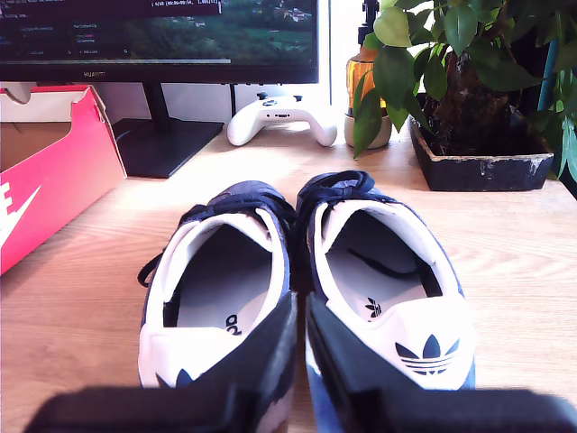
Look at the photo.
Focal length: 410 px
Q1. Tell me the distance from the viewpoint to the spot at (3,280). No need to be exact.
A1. Around 14 inches

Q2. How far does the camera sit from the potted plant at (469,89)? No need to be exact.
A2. Around 18 inches

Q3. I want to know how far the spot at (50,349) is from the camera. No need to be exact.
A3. Around 12 inches

